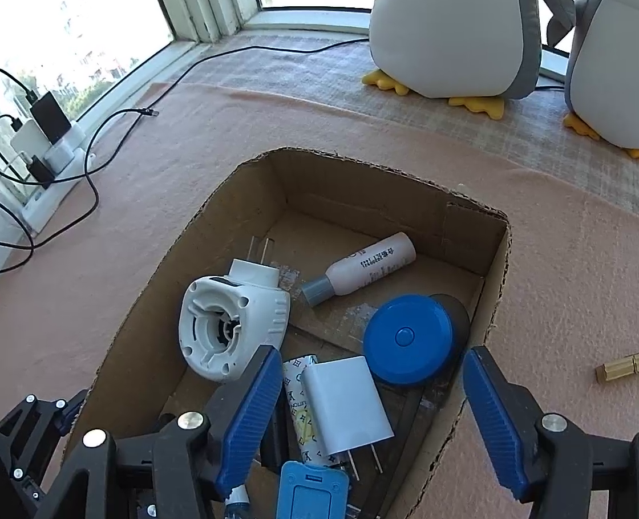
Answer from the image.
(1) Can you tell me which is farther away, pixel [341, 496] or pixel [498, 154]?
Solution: pixel [498, 154]
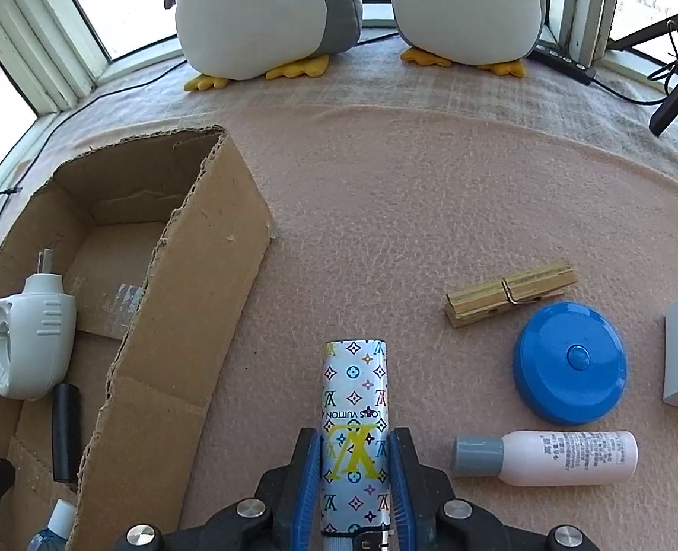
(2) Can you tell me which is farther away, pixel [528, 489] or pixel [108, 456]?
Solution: pixel [528, 489]
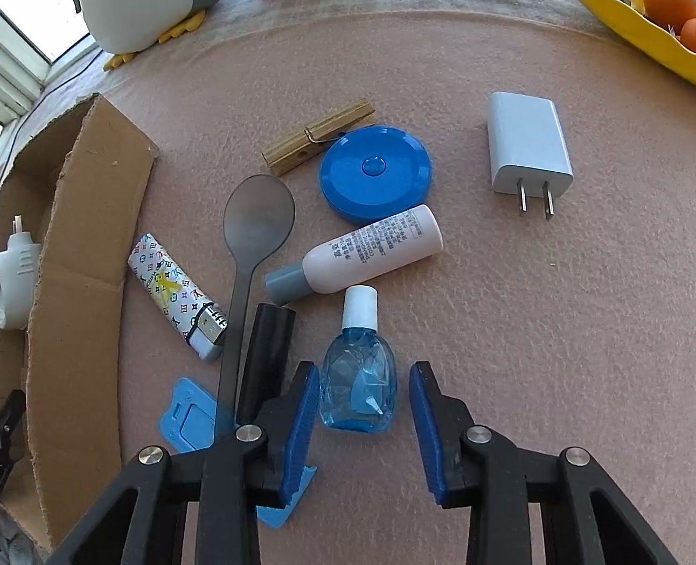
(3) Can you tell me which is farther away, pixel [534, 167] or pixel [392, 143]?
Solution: pixel [392, 143]
